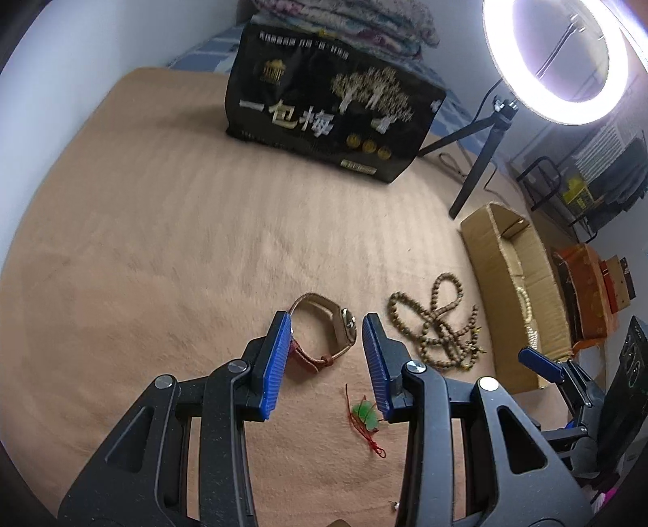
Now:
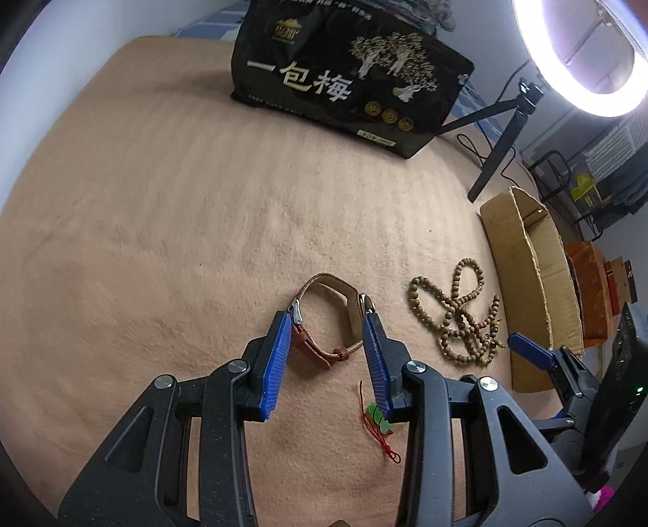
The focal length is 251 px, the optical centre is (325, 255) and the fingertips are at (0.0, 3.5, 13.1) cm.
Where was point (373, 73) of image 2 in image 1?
[352, 108]
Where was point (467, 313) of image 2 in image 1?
[445, 323]
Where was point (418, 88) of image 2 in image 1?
[394, 119]
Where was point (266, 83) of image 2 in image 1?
[257, 122]
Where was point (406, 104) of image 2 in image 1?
[383, 135]
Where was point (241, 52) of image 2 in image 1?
[234, 92]
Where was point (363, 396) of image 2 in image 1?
[349, 397]
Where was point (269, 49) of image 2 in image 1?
[258, 89]
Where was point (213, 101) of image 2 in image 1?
[210, 138]
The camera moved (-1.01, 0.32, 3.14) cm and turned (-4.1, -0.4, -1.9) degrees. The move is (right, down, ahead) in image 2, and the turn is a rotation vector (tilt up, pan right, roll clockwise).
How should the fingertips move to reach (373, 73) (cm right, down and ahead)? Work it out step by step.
In image 1: (352, 108)
Lens distortion: too large to triangulate
Depth: about 19.8 cm
Right of the camera: about 4.9 cm
Down from the camera: about -18.3 cm
From the fingertips = (right, down, depth) - fingertips = (4.9, -18.3, 19.8) - (0.0, 3.5, 13.1) = (4.9, -21.8, 6.7) cm
Between the fingers? no
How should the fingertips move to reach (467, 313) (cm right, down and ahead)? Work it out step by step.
In image 1: (445, 323)
Lens distortion: too large to triangulate
Depth: about 20.6 cm
Right of the camera: about 13.5 cm
Down from the camera: about 5.5 cm
From the fingertips = (right, down, depth) - fingertips = (13.5, 5.5, 20.6) - (0.0, 3.5, 13.1) = (13.5, 2.0, 7.5) cm
Between the fingers? no
